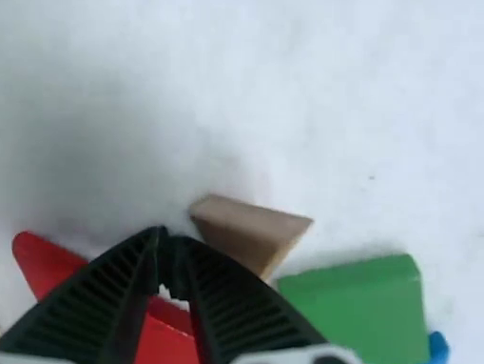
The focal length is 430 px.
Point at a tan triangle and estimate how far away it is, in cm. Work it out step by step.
Pixel: (254, 234)
Edge pixels: (205, 197), (289, 250)
Span in the image = sqrt((289 - 205)**2 + (250 - 197)**2) = 99 px
Physical span ~ 2.9 cm
Distance from the camera = focal length * physical span / span in the image = 430 * 2.9 / 99 = 12.6 cm
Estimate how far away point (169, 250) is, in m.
0.124
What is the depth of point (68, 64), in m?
0.111
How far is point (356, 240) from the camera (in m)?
0.131
